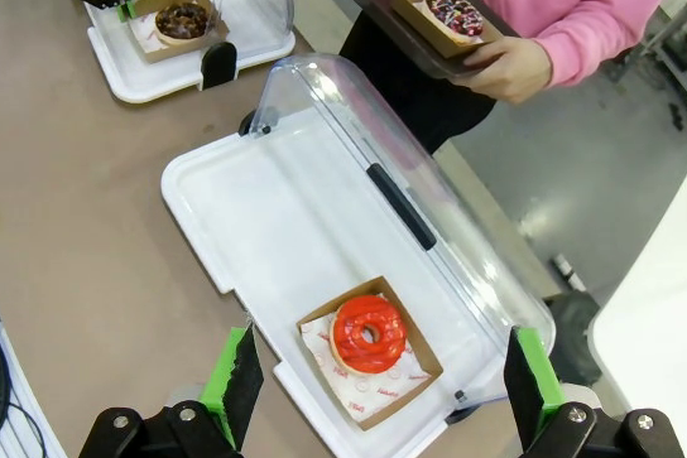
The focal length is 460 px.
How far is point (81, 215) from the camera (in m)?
0.48
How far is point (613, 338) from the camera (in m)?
0.73
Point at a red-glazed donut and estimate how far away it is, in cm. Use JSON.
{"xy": [370, 314], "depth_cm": 52.3}
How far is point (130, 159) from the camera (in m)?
0.53
